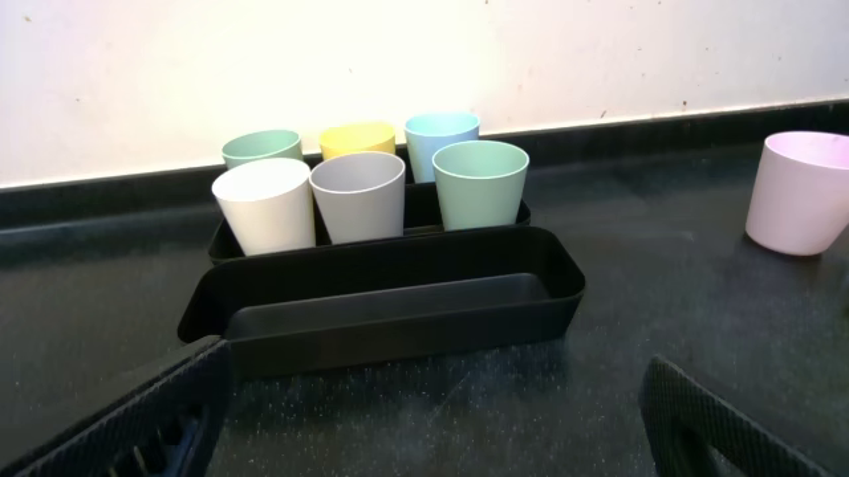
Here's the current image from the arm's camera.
### Is the claim 'the pink cup is not on the left side of the photo' correct?
yes

### To move the pink cup toward the frame edge it is already nearest, should the wrist yaw left or right?
left

